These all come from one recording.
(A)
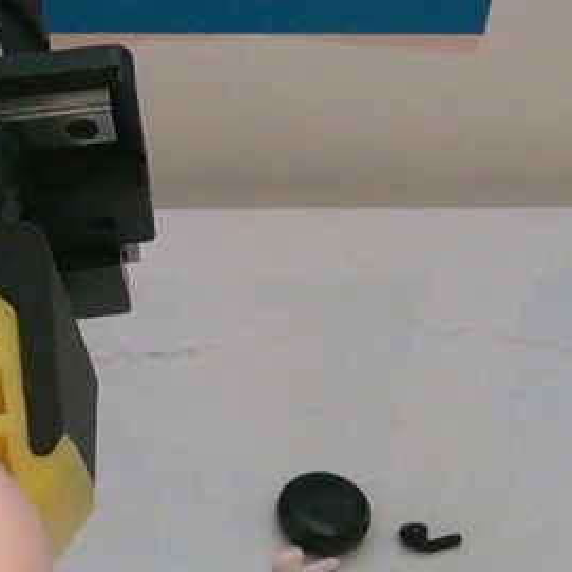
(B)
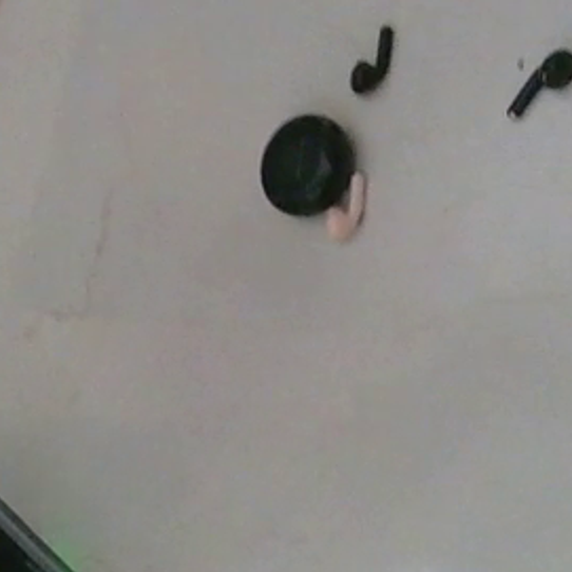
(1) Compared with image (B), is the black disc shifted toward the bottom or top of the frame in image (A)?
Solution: bottom
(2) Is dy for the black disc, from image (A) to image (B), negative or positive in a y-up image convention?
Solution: positive
